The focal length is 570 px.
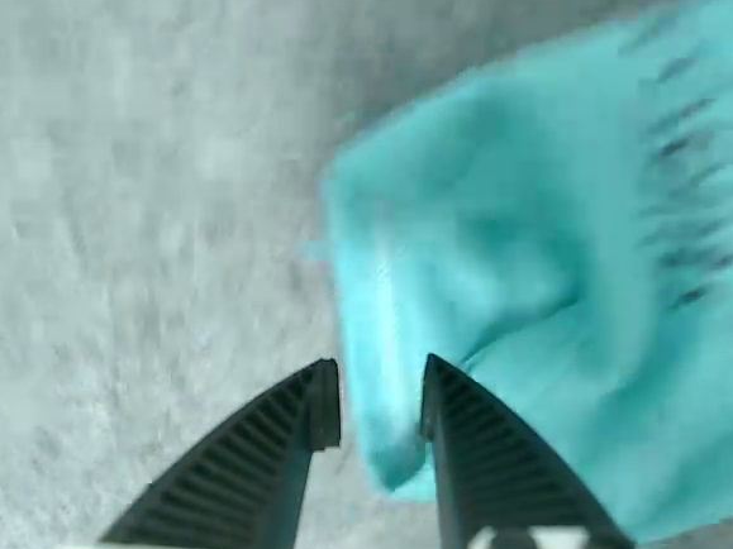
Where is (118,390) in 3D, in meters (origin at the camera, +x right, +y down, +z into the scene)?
(-0.079, 0.037, 0.182)

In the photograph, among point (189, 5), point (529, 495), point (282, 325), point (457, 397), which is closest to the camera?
point (529, 495)

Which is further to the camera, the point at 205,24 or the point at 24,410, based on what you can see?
the point at 24,410

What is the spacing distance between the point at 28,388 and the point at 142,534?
0.129 meters

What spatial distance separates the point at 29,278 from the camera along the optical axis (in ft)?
0.573

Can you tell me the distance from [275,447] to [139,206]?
9.8 cm

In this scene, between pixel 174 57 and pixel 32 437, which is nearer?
pixel 174 57

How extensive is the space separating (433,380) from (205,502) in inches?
2.11

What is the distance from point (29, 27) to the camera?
156mm

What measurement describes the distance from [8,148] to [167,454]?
4.09 inches

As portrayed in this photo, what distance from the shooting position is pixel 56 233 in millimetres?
171

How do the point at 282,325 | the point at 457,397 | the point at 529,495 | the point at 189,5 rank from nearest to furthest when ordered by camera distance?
the point at 529,495, the point at 457,397, the point at 189,5, the point at 282,325

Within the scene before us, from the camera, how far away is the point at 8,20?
0.156 metres

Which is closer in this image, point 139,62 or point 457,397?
point 457,397

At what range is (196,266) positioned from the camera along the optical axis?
17.2 centimetres

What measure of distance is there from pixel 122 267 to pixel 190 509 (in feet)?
0.349

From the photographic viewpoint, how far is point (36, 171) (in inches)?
6.55

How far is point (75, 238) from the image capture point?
171 millimetres

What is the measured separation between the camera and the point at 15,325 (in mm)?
178

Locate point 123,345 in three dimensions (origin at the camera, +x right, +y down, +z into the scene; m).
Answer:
(-0.075, 0.022, 0.179)

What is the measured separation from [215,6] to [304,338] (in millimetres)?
95

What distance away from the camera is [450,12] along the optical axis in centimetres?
15.1

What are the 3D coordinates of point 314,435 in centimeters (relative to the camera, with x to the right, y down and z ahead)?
(-1.0, 3.3, 11.5)
